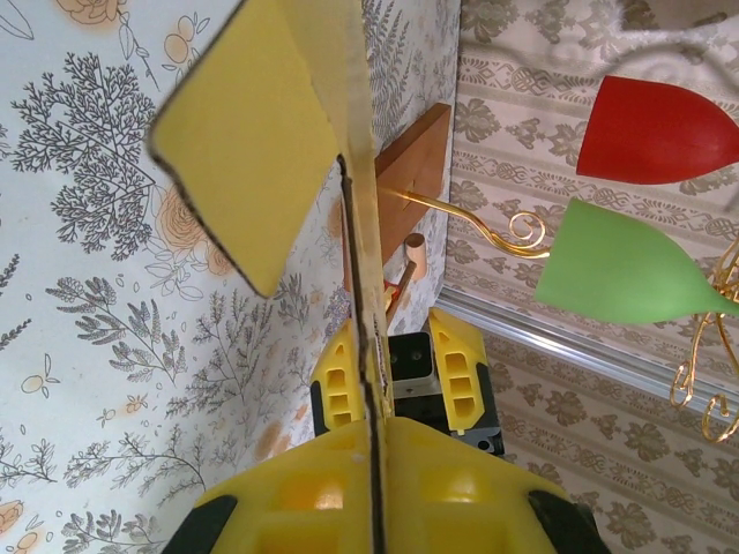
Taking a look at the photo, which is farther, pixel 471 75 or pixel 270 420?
pixel 471 75

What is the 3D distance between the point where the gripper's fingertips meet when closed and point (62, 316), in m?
0.167

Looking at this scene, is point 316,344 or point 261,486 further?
point 316,344

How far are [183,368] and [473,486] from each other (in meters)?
0.243

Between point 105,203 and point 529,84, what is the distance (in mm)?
489

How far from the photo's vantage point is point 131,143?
191mm

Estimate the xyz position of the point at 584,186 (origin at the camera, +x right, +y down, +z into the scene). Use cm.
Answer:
(28.1, -12.2, 59.6)

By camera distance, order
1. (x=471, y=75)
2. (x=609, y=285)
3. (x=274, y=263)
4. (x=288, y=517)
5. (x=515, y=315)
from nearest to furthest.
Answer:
1. (x=288, y=517)
2. (x=609, y=285)
3. (x=274, y=263)
4. (x=471, y=75)
5. (x=515, y=315)

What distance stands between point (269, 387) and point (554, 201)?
1.563 ft

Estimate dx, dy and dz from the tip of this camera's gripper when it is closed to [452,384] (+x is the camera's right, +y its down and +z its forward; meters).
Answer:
(0.039, 0.022, 0.142)

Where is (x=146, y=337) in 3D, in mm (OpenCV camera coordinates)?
(-121, 32, 237)

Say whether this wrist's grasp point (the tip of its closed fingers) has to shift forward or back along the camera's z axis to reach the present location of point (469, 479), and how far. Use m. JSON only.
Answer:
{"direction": "back", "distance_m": 0.024}

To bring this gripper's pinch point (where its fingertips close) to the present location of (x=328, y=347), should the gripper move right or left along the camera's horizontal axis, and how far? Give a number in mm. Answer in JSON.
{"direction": "left", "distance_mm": 26}

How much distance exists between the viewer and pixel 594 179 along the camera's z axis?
581mm

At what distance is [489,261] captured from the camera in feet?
2.660

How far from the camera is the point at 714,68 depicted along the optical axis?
0.428 m

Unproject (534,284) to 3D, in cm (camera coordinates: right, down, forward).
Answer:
(28.7, 1.2, 80.2)

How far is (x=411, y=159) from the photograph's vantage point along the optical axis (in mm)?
453

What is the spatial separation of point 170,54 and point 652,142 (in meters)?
0.330

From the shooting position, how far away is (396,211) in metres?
0.467

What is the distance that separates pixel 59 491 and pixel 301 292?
207 millimetres

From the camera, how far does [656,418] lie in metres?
0.782

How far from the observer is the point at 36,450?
0.660 feet

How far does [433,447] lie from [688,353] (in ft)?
2.763

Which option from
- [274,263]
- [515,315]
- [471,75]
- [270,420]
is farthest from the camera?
[515,315]

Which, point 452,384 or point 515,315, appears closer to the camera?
point 452,384

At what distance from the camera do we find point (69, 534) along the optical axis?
23.6 cm
